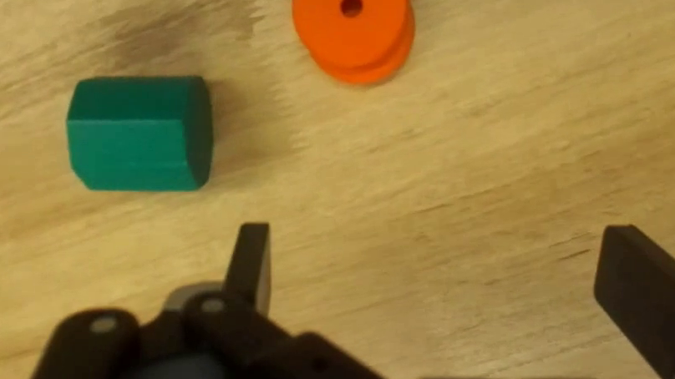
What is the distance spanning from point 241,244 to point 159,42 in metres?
0.109

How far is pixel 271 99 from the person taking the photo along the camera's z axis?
221mm

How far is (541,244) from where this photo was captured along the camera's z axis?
231 mm

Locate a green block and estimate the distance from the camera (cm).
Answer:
(140, 134), 18.7 cm

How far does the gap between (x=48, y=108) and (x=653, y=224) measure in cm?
22.7

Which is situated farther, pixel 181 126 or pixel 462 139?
pixel 462 139

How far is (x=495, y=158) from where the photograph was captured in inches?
8.79

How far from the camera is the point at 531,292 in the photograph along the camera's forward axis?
236 mm

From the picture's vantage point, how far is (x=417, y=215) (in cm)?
23.0

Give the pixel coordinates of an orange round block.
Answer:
(352, 13)

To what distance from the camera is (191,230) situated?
23.6 centimetres

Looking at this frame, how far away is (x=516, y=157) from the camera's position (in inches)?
8.77

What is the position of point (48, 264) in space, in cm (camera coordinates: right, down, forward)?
(-11.5, 3.0, 24.2)

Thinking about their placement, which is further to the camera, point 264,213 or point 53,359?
point 264,213

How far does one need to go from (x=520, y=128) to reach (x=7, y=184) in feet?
0.639

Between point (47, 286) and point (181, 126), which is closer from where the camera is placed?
point (181, 126)

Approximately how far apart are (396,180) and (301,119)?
0.041m

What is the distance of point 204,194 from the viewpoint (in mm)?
232

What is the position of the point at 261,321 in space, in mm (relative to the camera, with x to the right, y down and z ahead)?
(-14, 24, 111)
